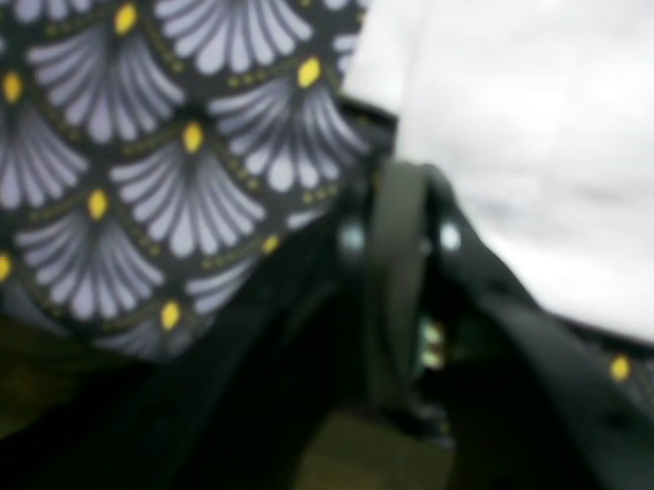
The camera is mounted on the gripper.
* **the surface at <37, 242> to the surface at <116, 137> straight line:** 3.1cm
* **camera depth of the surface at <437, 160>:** 11.5cm
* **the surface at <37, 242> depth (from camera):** 13.5cm
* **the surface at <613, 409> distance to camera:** 6.3cm
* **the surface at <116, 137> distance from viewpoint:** 12.7cm
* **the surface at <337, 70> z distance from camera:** 11.6cm
